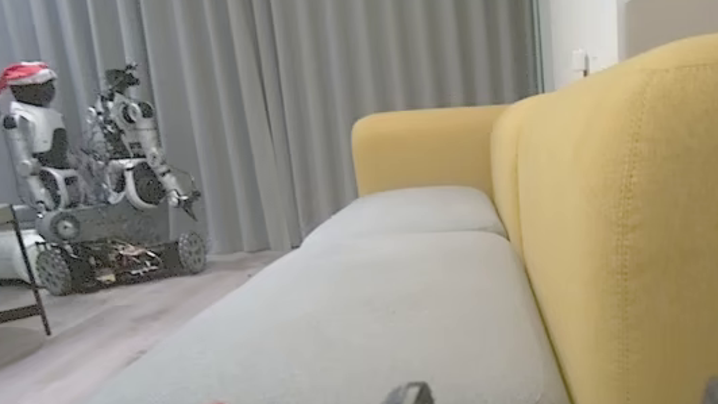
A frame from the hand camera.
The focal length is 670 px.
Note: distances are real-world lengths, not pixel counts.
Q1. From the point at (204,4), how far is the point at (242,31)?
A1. Best guess: 0.22 metres.

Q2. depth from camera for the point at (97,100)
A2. Estimated at 4.04 metres.

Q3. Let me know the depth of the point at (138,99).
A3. The depth is 3.67 metres.

